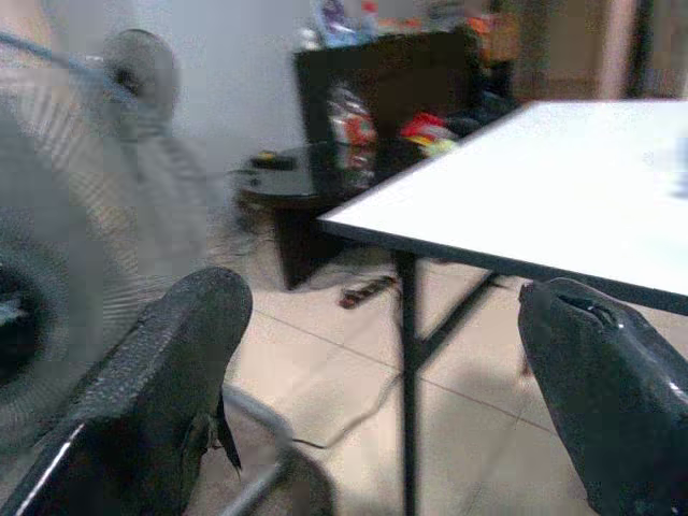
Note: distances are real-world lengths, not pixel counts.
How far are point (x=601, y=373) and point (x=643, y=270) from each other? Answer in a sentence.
Point (x=601, y=373) and point (x=643, y=270) are 12.0 inches apart.
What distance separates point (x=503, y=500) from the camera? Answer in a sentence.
The camera sees point (x=503, y=500) at a depth of 32.3 inches.
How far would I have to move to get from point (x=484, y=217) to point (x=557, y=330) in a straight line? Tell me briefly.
Straight-line distance, point (x=484, y=217) to point (x=557, y=330): 14.7 inches.
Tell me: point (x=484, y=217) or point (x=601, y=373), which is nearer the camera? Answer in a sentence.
Checking point (x=484, y=217) against point (x=601, y=373), the one with less depth is point (x=601, y=373).
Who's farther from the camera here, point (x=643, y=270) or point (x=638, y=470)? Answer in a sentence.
From the camera's viewpoint, the farther of point (x=643, y=270) and point (x=638, y=470) is point (x=643, y=270).
